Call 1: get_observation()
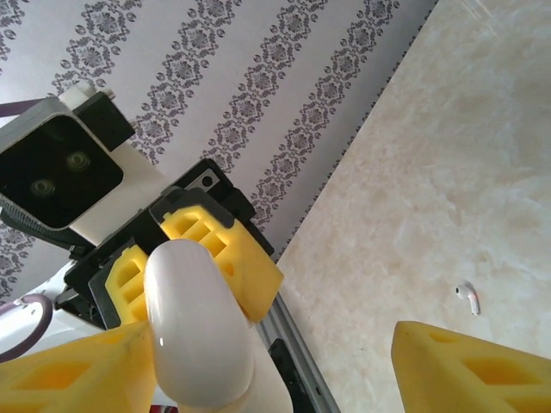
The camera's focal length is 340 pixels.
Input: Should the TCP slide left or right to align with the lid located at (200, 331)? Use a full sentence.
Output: To line up with the lid located at (200, 331), the gripper must shift left.
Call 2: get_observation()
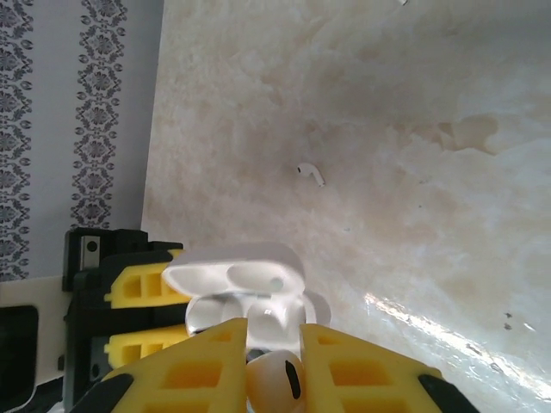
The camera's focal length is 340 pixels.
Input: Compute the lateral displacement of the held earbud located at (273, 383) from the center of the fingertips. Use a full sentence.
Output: The side-to-side move that centers the gripper on the held earbud located at (273, 383) is 0.1 cm to the left.
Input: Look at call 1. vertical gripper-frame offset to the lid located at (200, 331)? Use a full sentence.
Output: Aligning the fingers with the lid located at (200, 331), as seen in the wrist camera, takes a vertical move of 0.9 cm up.
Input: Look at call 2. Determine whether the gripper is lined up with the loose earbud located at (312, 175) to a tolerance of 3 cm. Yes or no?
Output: no
